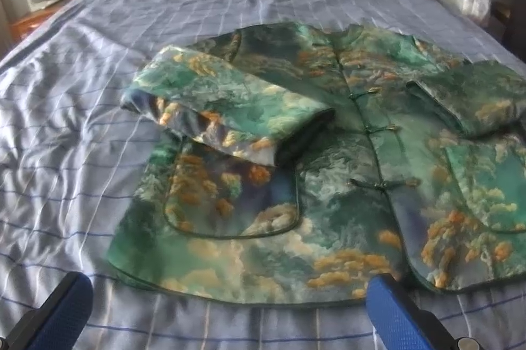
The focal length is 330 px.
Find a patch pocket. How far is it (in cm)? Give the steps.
Position in the image: (220, 196)
Endpoints: (170, 181), (299, 216)
Size in the image = √((299 − 170)² + (216 − 181)²) = 134 px
True size ≈ 13.8 cm
Depth = focal length × true size ÷ size in the image = 330 × 13.8 ÷ 134 = 34.0 cm
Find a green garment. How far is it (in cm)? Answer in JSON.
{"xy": [382, 191], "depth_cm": 31.3}
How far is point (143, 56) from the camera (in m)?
0.620
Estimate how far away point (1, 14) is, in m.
1.595
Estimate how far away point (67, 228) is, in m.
0.351
